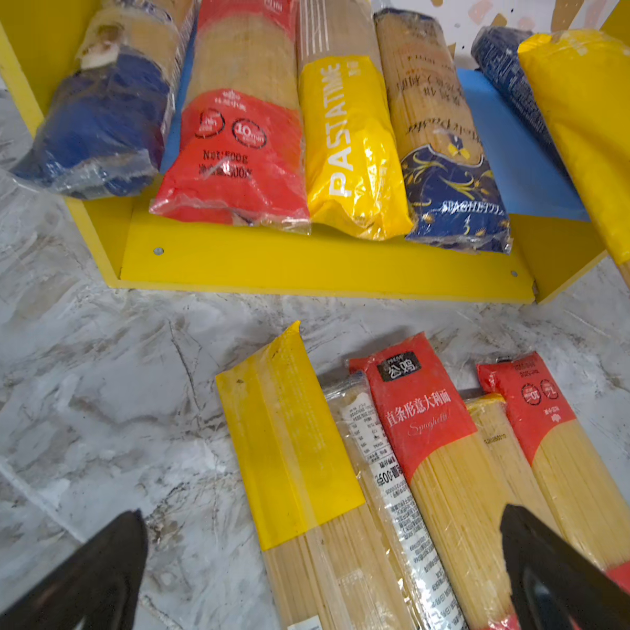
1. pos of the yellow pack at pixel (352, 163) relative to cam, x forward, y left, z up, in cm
(22.1, -1.6, 9.9)
